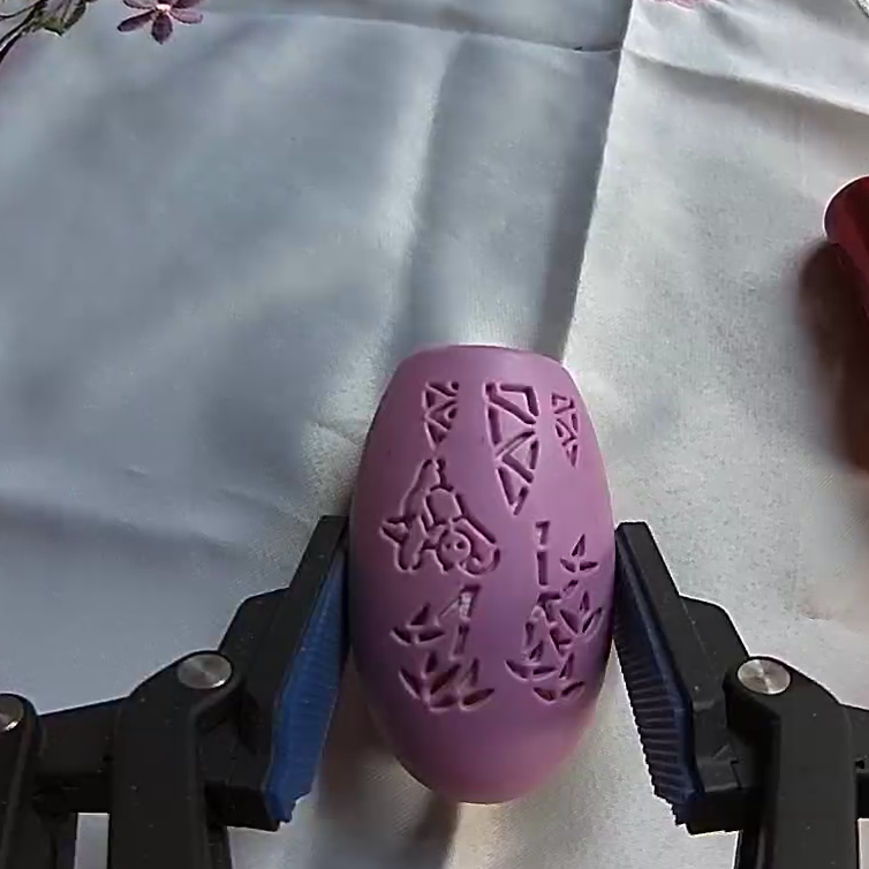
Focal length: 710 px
Operator: What's the purple egg's width? A rough figure will do.
Robot: Approximately 0.04 m.
Operator: The purple egg is how far from the camera? A rough figure will do.
Robot: Depth: 0.10 m.
